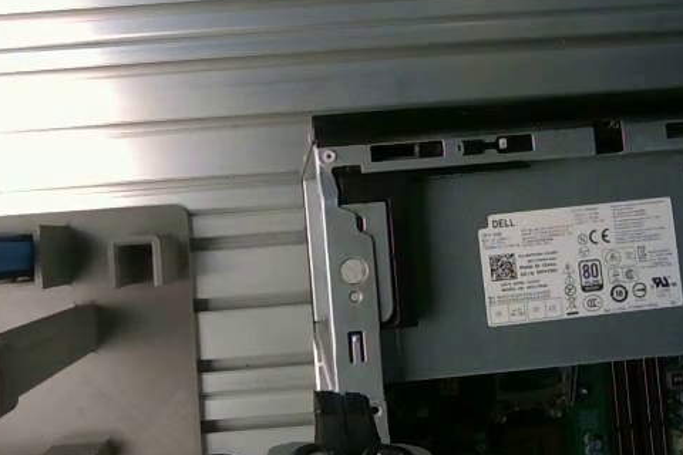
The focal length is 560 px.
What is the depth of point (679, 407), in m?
0.350
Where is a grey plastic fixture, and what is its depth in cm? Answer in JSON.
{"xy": [133, 381], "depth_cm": 36.2}
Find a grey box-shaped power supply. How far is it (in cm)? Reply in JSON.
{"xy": [574, 268], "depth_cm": 21.6}
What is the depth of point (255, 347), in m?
0.369
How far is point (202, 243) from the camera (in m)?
0.371
